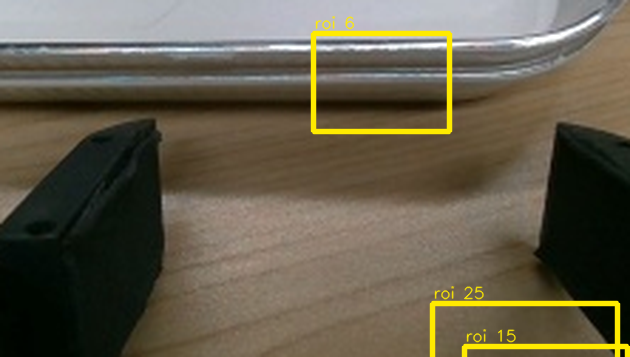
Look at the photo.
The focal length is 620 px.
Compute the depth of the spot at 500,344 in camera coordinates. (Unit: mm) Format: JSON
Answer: {"value_mm": 101}
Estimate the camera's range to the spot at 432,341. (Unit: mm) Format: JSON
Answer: {"value_mm": 101}
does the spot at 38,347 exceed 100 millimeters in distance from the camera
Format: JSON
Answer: {"value": false}
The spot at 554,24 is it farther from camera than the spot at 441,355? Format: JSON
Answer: {"value": true}
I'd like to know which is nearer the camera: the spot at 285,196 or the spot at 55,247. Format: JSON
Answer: {"value": "spot at 55,247"}
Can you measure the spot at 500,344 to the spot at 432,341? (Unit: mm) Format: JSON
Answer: {"value_mm": 11}
